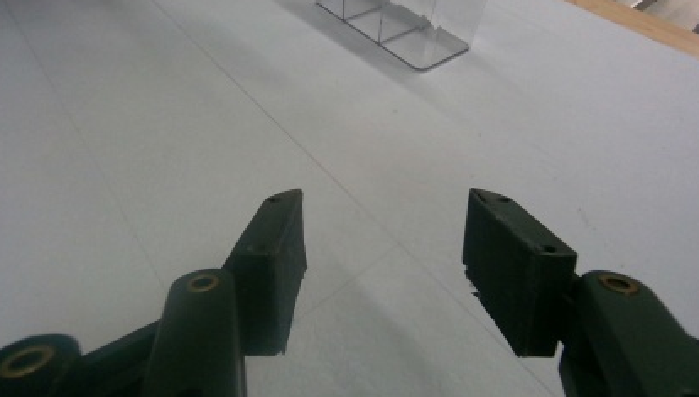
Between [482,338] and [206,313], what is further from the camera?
[482,338]

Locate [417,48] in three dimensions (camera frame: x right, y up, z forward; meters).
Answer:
(0.050, 0.110, 0.267)

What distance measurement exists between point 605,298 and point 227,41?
0.909ft

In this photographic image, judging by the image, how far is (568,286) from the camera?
0.07 metres

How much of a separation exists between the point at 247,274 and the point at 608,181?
21.1 centimetres

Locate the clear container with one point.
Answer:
(399, 24)

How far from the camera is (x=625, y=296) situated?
0.202 ft

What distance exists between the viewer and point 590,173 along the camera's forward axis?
205 mm

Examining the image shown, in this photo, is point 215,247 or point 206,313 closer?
point 206,313

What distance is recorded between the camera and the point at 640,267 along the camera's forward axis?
6.69 inches

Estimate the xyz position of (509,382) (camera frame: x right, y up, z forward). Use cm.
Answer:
(6.1, -7.0, 13.8)

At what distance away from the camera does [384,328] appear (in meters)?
0.15

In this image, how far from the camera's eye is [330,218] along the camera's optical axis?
179 millimetres

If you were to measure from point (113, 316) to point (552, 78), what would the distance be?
11.59 inches

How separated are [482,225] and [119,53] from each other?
27.2cm

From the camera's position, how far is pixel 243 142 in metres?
0.21

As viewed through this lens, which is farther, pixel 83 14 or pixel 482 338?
pixel 83 14

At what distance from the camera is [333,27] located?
28.5 centimetres
